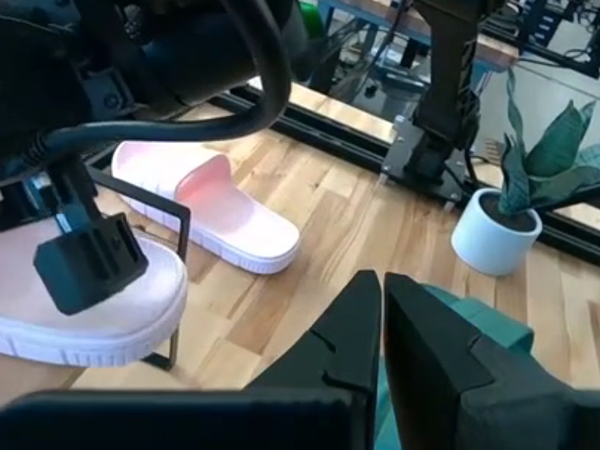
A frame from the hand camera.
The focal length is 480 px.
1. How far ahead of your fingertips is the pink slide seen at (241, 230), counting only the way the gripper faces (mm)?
The forward offset of the pink slide seen at (241, 230) from the gripper's fingertips along the gripper's axis is 395 mm.
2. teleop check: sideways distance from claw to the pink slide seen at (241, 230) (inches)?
The lateral move that lines the hand up with the pink slide seen at (241, 230) is 5.0 in left.
